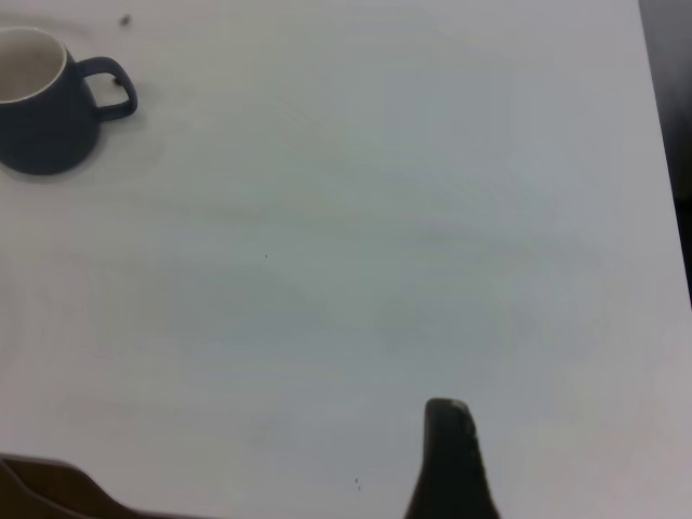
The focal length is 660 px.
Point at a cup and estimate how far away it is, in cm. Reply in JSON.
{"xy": [43, 107], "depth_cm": 49.0}
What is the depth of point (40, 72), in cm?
53.6
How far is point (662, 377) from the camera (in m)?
0.493
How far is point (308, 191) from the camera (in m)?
0.558
